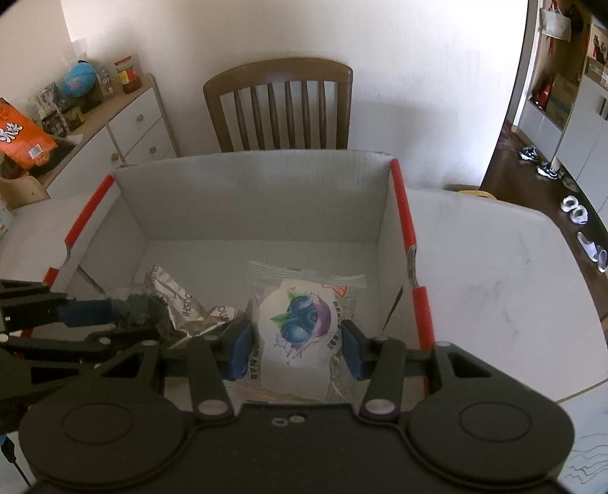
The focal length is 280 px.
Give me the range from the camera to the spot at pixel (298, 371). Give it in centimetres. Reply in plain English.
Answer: 12.7 centimetres.
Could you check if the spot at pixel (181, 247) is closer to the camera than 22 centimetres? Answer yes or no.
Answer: No
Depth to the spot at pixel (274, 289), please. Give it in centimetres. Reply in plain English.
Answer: Approximately 14.2 centimetres.
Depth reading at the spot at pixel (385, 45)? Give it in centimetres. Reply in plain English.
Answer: Close to 64.8 centimetres.
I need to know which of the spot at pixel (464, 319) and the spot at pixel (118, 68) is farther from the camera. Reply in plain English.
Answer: The spot at pixel (118, 68) is deeper.
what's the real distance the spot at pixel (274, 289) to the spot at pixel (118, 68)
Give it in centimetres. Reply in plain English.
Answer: About 102.1 centimetres.
